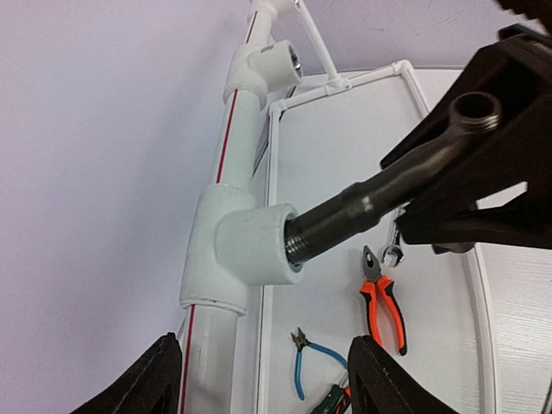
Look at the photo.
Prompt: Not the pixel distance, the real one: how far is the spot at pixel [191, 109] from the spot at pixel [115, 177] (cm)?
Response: 22.4 cm

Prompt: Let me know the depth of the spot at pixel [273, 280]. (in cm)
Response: 13.0 cm

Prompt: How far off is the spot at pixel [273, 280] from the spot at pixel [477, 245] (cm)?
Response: 43.9 cm

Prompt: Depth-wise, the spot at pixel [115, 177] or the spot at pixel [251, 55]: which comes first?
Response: the spot at pixel [251, 55]

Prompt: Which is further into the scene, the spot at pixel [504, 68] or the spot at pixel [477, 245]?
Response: the spot at pixel [477, 245]

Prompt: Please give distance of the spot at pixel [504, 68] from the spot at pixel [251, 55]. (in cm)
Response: 18.7 cm

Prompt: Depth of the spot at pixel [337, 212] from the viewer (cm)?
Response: 11.6 cm

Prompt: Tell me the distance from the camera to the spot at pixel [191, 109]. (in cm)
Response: 59.9 cm

